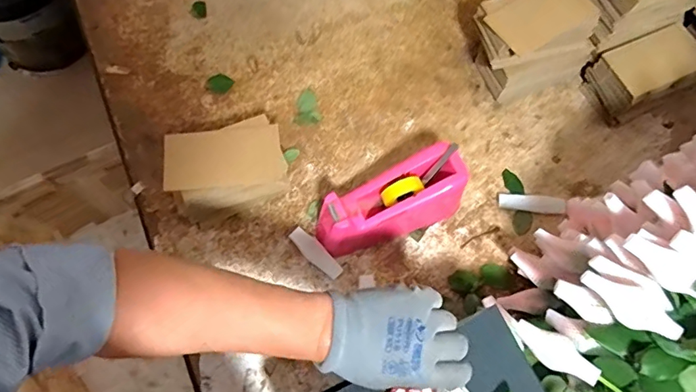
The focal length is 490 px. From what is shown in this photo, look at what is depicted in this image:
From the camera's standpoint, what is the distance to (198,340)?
383mm

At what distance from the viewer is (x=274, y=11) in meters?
0.81

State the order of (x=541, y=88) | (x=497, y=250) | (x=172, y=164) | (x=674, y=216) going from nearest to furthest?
1. (x=674, y=216)
2. (x=172, y=164)
3. (x=497, y=250)
4. (x=541, y=88)

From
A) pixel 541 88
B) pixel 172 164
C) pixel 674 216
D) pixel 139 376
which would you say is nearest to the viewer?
pixel 674 216

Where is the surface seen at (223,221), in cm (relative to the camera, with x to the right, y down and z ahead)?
(-17.3, 3.5, 68.4)

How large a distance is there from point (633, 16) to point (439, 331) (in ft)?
1.75

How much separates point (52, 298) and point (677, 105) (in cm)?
86.1

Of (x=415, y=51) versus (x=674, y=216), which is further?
(x=415, y=51)

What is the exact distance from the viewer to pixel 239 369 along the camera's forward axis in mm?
619

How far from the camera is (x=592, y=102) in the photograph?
2.499 ft

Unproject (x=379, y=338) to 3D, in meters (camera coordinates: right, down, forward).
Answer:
(0.026, 0.119, 0.411)

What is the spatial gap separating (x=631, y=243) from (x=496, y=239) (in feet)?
0.90

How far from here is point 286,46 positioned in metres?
0.78

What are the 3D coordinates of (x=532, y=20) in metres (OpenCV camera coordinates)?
(0.250, -0.237, 0.663)

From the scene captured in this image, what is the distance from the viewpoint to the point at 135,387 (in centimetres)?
121.3

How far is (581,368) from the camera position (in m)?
0.46

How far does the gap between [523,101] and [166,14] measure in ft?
1.92

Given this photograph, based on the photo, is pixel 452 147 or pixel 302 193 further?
pixel 302 193

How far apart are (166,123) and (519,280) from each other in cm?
55.2

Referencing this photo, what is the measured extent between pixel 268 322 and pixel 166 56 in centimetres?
52.0

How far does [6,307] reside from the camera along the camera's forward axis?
0.936 feet

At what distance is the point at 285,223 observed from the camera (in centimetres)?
69.1

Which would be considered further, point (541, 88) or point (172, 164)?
point (541, 88)
